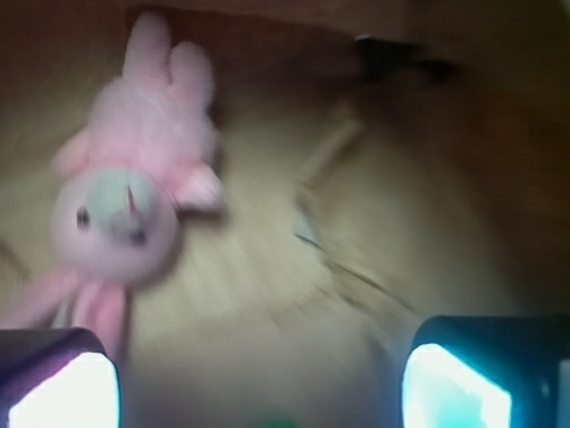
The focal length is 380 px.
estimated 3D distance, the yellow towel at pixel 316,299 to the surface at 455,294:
not in the image
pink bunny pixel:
132,199
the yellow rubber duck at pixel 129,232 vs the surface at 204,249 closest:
yellow rubber duck not visible
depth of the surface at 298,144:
141 millimetres
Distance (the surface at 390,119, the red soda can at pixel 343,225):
not in the image
